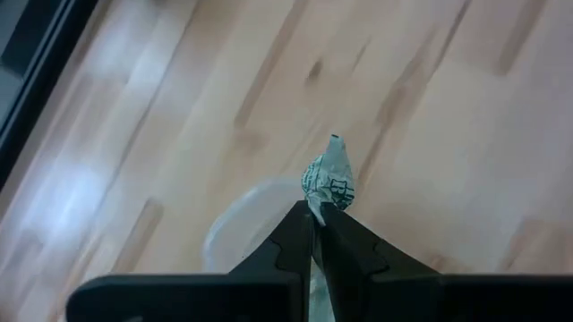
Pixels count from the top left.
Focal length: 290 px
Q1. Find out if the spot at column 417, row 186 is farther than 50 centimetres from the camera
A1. No

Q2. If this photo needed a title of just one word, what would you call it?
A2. Grasping

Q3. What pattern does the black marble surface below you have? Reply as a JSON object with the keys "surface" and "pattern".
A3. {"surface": "light brown wood, not black marble", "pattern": "joined strips of lighter and darker wood"}

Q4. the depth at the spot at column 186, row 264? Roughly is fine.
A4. Approximately 24 centimetres

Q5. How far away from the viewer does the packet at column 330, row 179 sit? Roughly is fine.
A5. Approximately 12 centimetres

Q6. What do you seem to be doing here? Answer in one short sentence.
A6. You seem to be picking up or moving a crinkled, pale green wrapper.

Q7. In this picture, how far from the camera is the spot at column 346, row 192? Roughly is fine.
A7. Approximately 12 centimetres

